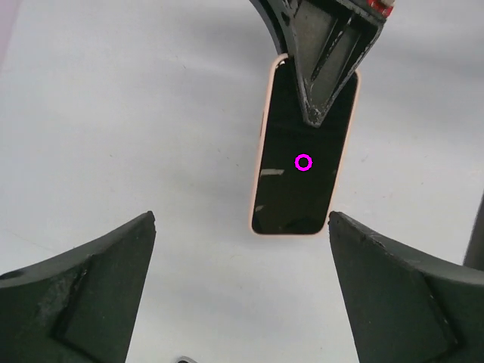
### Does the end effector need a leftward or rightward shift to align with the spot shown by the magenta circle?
Right

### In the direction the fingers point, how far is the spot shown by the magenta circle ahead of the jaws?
82mm

